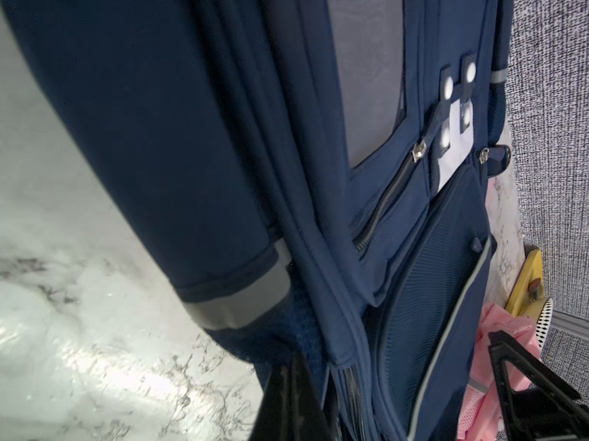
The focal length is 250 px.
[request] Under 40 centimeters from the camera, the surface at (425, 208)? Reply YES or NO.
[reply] YES
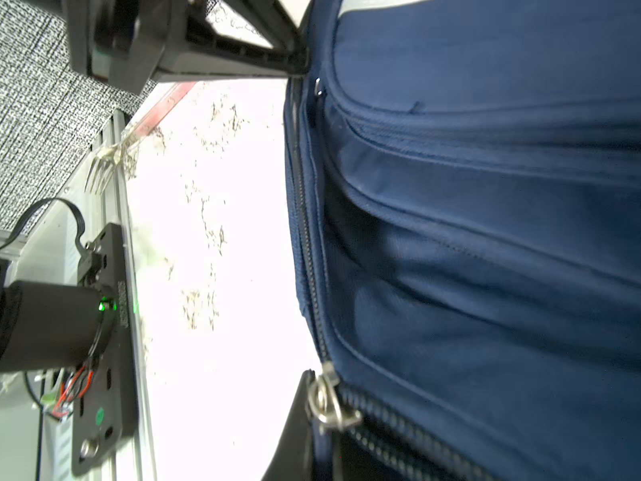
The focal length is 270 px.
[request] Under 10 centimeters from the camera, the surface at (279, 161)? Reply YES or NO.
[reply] NO
